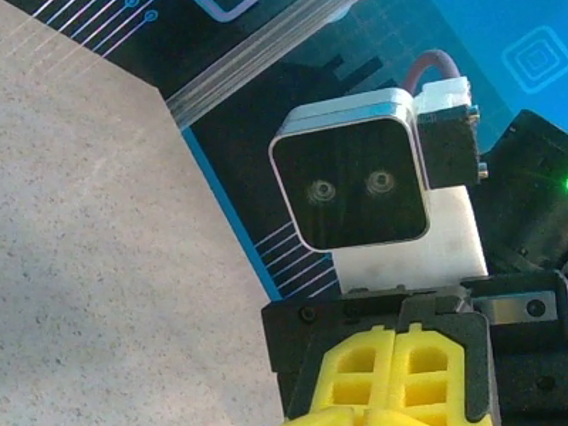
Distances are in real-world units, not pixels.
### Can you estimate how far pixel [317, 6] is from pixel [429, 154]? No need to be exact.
29 in.

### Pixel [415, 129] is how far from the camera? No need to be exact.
6 in.

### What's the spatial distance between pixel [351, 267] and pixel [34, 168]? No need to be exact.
15 in.

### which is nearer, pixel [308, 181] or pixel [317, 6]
Pixel [308, 181].

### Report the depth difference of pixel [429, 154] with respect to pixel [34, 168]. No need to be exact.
-13 in.

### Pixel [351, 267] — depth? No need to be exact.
7 in.

